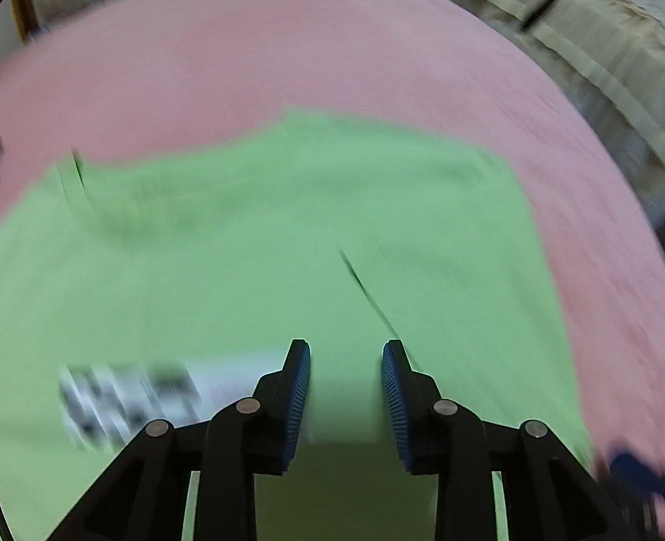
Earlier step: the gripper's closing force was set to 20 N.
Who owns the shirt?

Can't tell from the photo.

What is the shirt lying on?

It is lying on a pink surface with a curved edge.

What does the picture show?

A black two-fingered gripper is above a light green shirt with a black and white print, laid out on a pink surface.

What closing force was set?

20 N.

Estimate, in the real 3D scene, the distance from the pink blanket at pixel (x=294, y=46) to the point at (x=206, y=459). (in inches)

They're about 13.5 inches apart.

